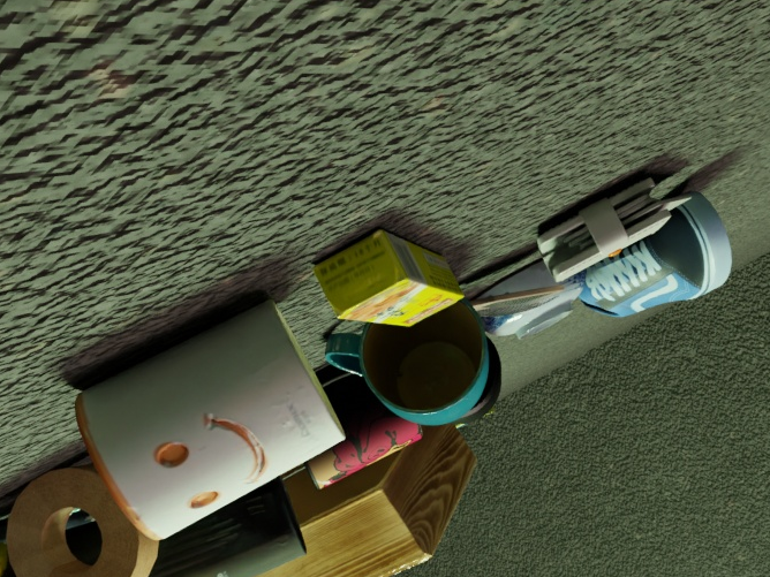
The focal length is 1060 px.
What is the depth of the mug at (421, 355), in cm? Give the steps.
Edges: (325, 360), (492, 360)
True span ≈ 11.3 cm
Span in the image = 492 − 325 = 167 px
Distance = focal length × true span / span in the image = 1060 × 11.3 / 167 = 71.7 cm
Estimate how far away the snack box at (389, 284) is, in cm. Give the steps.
Edges: (335, 315), (443, 257)
True span ≈ 6.6 cm
Span in the image = √((443 − 335)² + (315 − 257)²) = 123 px
Distance = focal length × true span / span in the image = 1060 × 6.6 / 123 = 56.9 cm
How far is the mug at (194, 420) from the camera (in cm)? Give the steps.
Edges: (102, 476), (310, 366)
True span ≈ 11.6 cm
Span in the image = √((310 − 102)² + (476 − 366)²) = 235 px
Distance = focal length × true span / span in the image = 1060 × 11.6 / 235 = 52.3 cm
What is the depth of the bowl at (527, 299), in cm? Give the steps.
Edges: (484, 329), (582, 276)
True span ≈ 9.5 cm
Span in the image = √((582 − 484)² + (329 − 276)²) = 111 px
Distance = focal length × true span / span in the image = 1060 × 9.5 / 111 = 90.7 cm
